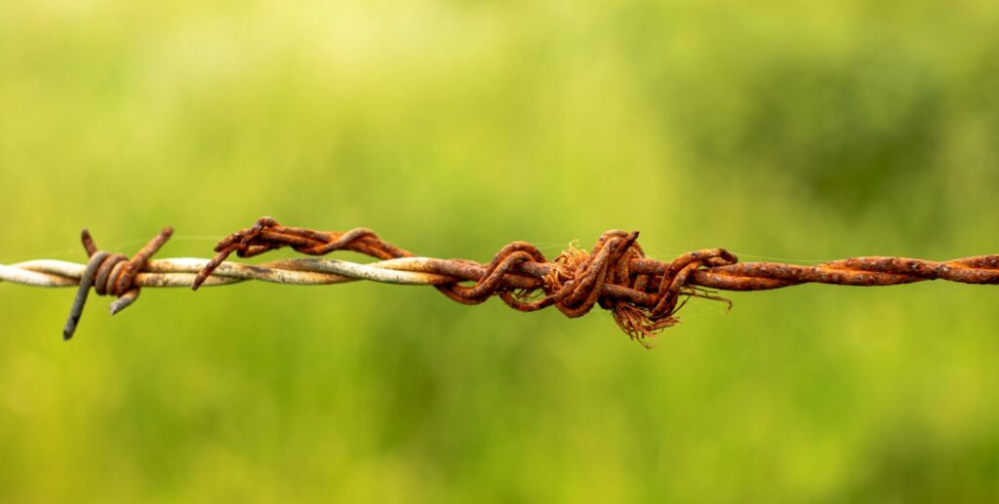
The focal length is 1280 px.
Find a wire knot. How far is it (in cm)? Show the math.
Location: (524, 274)
Edges: (219, 242), (727, 301)
Size in the image = sqrt((727 - 219)^2 + (301 - 242)^2) = 511 px
Real size: about 9.4 cm
Depth = focal length * real size / size in the image = 1280 * 9.4 / 511 = 23.5 cm
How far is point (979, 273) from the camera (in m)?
0.221
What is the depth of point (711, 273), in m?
0.231
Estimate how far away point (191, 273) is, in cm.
25.4
